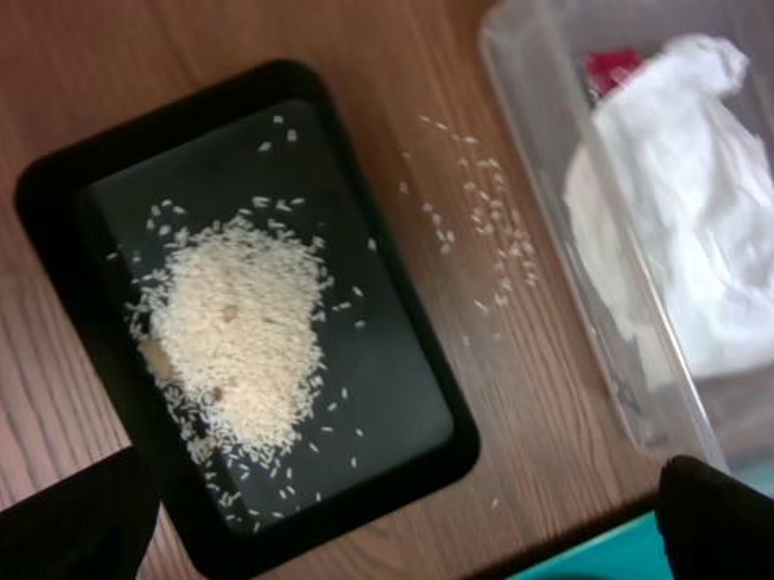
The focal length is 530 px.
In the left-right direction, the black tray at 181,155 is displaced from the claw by 15 cm left.
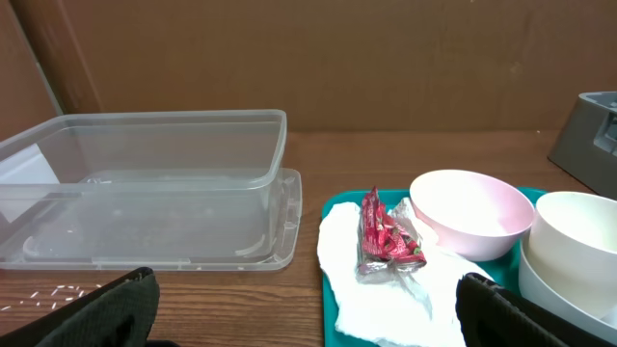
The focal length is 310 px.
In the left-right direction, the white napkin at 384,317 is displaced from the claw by 6 cm right.
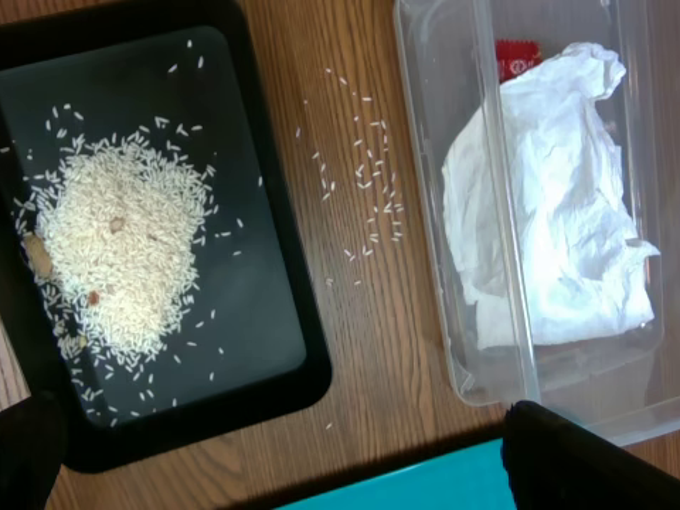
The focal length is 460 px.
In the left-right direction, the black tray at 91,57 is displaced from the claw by 12 cm left.
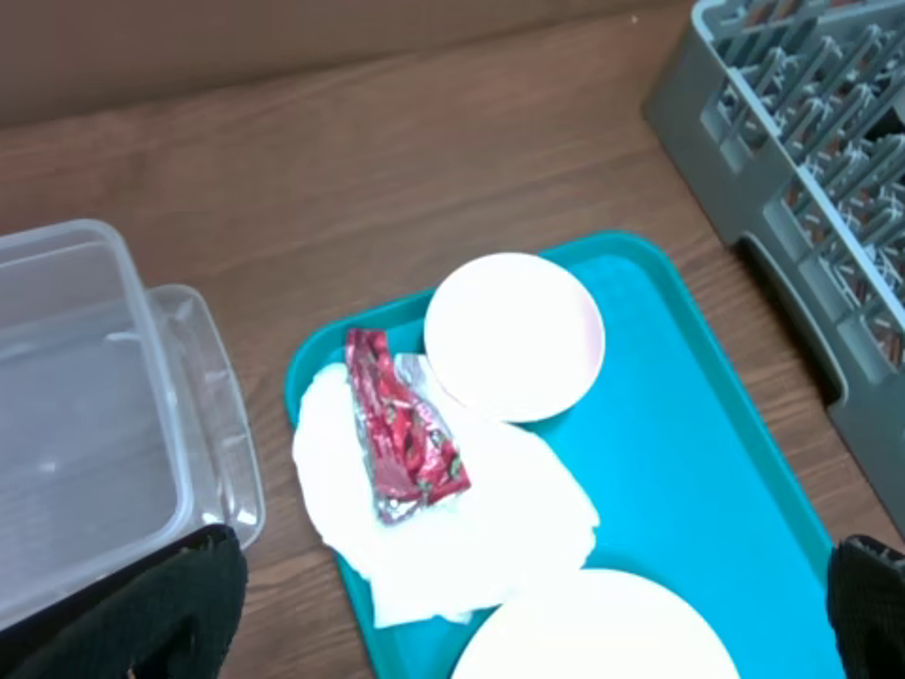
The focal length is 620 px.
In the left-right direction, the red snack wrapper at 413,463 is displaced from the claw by 8 cm left.
